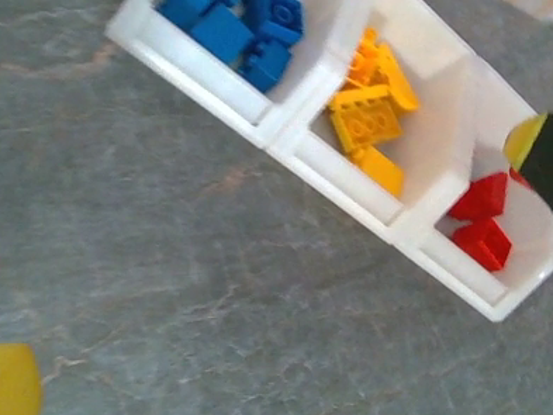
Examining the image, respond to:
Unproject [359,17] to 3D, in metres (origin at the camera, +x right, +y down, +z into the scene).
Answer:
(0.058, -0.132, 0.375)

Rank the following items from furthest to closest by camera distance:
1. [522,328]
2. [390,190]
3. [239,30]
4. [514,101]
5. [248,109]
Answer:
1. [522,328]
2. [514,101]
3. [390,190]
4. [239,30]
5. [248,109]

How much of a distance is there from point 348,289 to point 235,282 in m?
0.093

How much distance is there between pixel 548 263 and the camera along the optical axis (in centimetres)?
42.6

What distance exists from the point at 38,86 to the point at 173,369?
0.176 meters

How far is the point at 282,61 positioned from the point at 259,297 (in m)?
0.163

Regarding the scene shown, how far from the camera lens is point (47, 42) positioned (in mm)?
324

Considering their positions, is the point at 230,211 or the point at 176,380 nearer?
the point at 176,380

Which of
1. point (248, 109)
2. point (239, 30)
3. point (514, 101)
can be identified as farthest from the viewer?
point (514, 101)

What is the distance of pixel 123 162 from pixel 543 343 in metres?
0.420

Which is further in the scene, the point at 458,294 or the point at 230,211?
the point at 458,294

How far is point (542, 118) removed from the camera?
28.8 cm

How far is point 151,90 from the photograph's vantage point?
1.166 feet

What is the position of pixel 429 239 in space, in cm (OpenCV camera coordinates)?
(11.1, 2.3, 39.9)

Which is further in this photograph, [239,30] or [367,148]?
[367,148]

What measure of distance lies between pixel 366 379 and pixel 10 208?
24.9 cm

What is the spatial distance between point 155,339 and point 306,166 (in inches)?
5.56

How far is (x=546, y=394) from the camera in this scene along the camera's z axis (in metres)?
0.495

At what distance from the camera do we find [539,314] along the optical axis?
0.529 metres

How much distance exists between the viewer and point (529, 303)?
0.525m

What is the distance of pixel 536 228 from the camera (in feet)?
1.484

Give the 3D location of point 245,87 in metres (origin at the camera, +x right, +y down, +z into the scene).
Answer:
(-0.019, -0.074, 0.340)

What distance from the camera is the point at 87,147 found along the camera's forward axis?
12.61 inches
